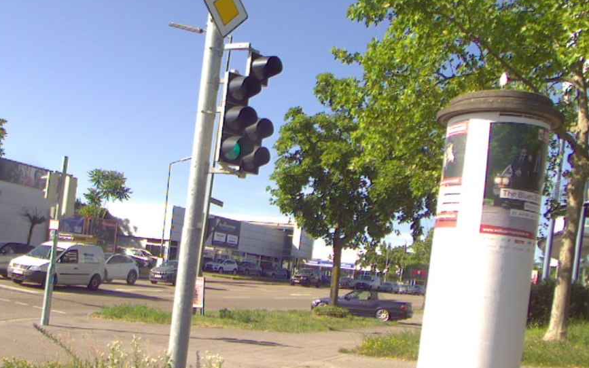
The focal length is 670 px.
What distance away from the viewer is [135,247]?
66574 millimetres

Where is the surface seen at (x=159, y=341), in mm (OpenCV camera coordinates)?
(-2589, 2918, 12531)

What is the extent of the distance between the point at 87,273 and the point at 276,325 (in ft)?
32.1

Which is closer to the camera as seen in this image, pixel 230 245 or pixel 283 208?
pixel 283 208

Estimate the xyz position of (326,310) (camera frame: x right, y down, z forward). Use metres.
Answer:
(1.22, 4.73, 26.05)

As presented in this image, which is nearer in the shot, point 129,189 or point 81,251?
point 81,251

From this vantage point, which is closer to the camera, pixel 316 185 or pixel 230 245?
pixel 316 185

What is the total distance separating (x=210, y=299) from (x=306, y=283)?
36.7 meters

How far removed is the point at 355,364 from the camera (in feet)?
41.1

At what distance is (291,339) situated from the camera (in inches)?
635

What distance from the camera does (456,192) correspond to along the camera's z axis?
9.80 m

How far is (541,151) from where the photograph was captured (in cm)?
974

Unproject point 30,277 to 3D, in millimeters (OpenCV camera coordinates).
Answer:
(-9564, 3192, 23164)

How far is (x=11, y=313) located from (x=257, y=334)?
239 inches

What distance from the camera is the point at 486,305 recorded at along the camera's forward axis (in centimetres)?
933

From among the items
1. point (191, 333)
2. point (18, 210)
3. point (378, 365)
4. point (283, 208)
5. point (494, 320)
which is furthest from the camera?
point (18, 210)

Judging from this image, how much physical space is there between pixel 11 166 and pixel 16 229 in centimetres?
411

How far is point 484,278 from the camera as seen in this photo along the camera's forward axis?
370 inches

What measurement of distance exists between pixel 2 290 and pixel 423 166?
13793mm

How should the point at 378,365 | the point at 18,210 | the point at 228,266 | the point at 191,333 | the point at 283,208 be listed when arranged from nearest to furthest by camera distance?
the point at 191,333 → the point at 378,365 → the point at 283,208 → the point at 18,210 → the point at 228,266

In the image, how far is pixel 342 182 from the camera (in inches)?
1003

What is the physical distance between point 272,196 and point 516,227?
55.7 feet

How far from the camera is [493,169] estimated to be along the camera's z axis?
9.60m
